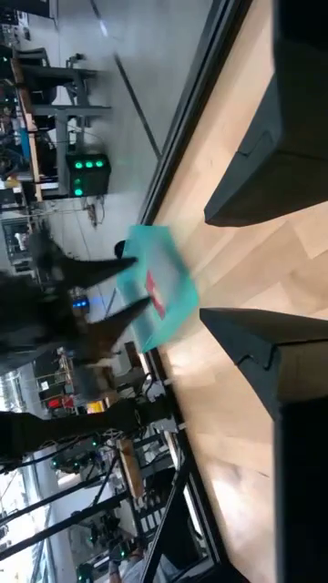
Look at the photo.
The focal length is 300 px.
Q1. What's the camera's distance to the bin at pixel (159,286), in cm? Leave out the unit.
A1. 49

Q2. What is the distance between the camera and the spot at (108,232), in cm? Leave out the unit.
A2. 413

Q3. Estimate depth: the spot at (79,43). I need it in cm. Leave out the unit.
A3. 347

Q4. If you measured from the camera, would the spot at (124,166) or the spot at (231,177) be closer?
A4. spot at (231,177)

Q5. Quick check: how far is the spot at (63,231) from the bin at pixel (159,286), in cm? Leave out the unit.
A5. 587

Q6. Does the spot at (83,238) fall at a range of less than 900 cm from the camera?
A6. Yes

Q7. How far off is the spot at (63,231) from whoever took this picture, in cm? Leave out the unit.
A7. 589

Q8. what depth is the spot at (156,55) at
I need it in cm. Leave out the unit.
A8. 204

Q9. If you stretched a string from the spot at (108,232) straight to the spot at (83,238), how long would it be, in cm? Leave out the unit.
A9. 157

